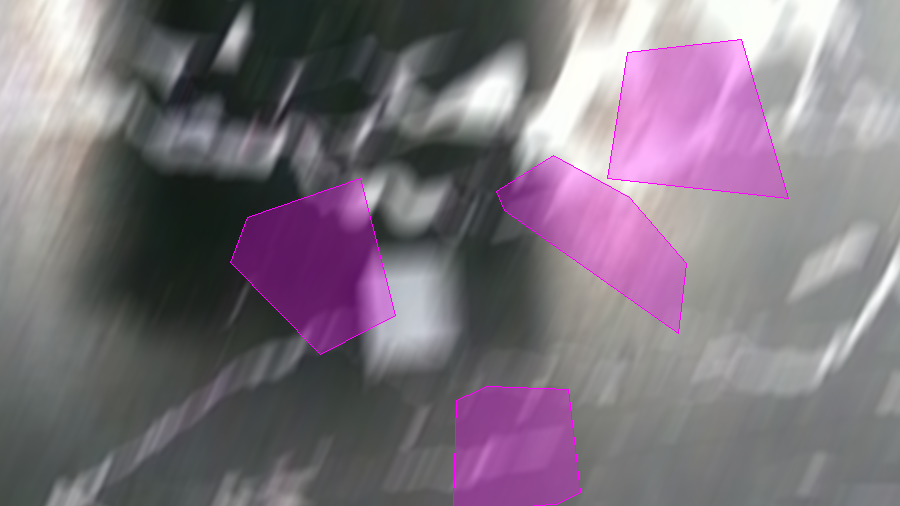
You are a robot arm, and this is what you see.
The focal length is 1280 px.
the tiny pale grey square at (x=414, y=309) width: 0.5 inches
